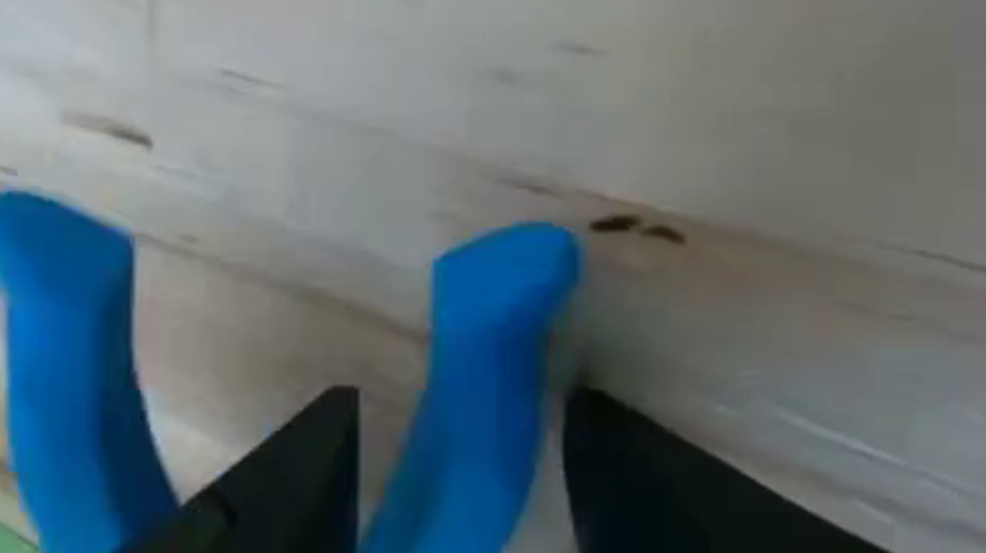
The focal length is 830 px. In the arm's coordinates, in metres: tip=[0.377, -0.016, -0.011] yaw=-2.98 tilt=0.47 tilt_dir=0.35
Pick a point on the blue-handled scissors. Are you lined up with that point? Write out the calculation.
Blue-handled scissors: at (447, 454)
Going straight down, the gripper lands at: (465, 423)
Gap right in the image ~ 0.003 m
Gap up in the image ~ 0.004 m
Image right, in the arm's axes = (cos(yaw), sin(yaw)) = (cos(-2.98), sin(-2.98)) = (-0.987, -0.161)
Image up, in the arm's axes = (-sin(yaw), cos(yaw)) = (0.161, -0.987)
Move = gap right * image right + gap up * image up = 0.003 * (-0.987, -0.161) + 0.004 * (0.161, -0.987) = (-0.002, -0.004) m
New position = tip + move = (0.377, -0.016) + (-0.002, -0.004) = (0.375, -0.020) m
Distance to move = sqrt((-0.002)**2 + (-0.004)**2) = 0.004 m
Lined up (within 0.02 m)? 0.004 < 0.02, so yes
